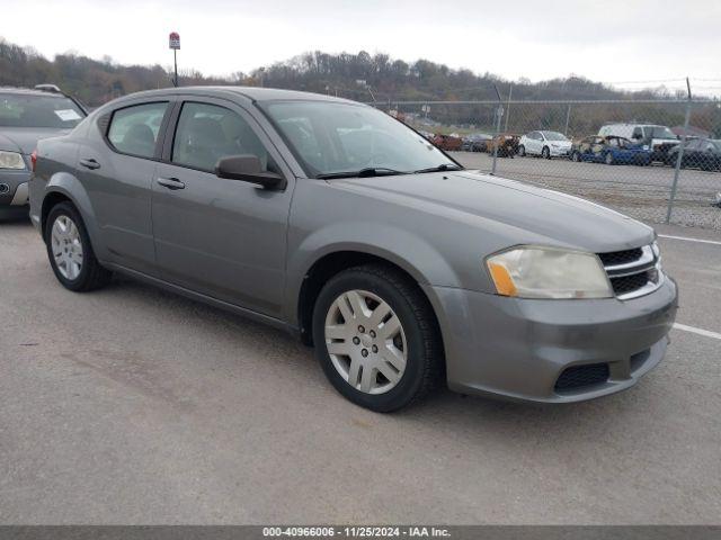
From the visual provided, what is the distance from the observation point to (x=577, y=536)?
222 cm

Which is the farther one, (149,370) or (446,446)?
(149,370)

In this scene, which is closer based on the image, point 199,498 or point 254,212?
point 199,498

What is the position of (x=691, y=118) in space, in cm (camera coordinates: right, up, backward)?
(518, 237, -955)

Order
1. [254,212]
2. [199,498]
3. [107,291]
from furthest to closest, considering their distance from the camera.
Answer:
[107,291], [254,212], [199,498]

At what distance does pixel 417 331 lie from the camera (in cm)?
280

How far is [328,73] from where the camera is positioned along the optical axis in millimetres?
21172

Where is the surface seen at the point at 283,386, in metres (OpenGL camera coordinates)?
(-0.42, -0.64, -3.34)

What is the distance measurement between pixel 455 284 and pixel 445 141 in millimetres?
12344

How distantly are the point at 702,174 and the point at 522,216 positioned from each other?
16.3 meters

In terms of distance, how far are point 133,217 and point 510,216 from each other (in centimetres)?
258

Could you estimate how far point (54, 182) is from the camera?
189 inches

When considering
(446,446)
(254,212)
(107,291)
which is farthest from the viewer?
(107,291)

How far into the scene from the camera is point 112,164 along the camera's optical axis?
4.31m

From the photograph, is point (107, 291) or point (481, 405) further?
point (107, 291)

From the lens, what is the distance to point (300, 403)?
3.15m

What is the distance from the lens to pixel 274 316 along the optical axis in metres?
3.45

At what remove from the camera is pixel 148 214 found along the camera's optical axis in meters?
4.01

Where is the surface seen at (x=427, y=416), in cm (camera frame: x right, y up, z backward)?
(34, -74, -305)

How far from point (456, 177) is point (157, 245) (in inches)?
78.0

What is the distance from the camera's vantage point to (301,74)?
72.1 ft

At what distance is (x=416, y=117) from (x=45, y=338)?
35.1ft

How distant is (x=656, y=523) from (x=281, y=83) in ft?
71.0
